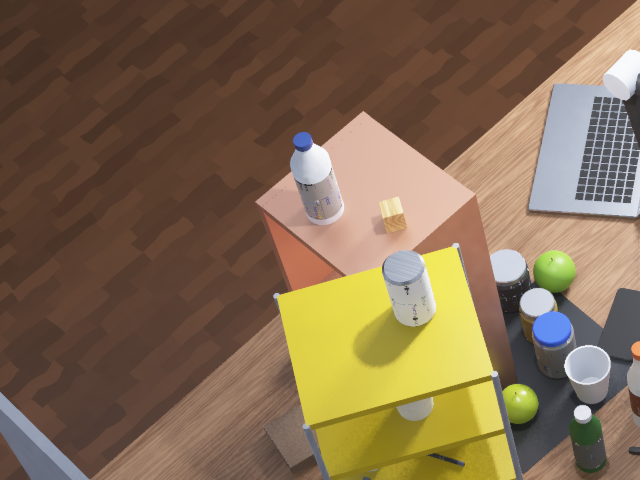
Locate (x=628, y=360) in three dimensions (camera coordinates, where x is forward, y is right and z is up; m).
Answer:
(3.780, 0.578, -0.226)

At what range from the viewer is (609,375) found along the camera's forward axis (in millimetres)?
3711

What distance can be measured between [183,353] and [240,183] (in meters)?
0.535

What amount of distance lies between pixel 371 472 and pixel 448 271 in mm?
405

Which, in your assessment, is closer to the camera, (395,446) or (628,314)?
(395,446)

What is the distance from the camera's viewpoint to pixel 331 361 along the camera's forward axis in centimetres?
312.0

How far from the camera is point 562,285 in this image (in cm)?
386.3

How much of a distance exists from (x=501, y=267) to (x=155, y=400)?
1419 millimetres

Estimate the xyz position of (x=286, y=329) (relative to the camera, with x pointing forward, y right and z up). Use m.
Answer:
(3.172, -0.053, -0.141)

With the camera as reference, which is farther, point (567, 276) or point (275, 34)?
point (275, 34)

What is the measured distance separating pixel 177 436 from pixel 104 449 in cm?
108.9

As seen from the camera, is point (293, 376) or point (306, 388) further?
point (293, 376)

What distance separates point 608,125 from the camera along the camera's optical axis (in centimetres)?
410.3

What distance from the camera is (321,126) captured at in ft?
17.718

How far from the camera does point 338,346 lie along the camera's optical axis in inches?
123.38

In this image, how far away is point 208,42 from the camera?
566.0 centimetres

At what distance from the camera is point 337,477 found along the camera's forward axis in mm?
3196

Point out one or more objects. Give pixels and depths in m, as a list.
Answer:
- phone (622, 325): 3.825 m
- jar (553, 343): 3.697 m
